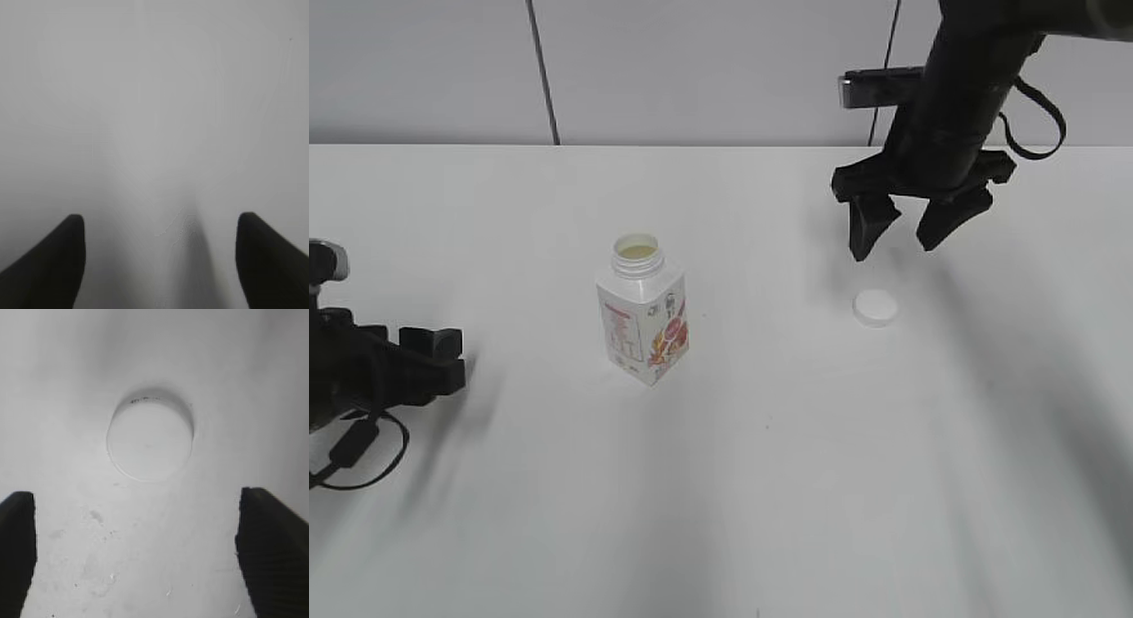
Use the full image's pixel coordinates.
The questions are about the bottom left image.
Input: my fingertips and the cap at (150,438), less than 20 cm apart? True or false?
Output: true
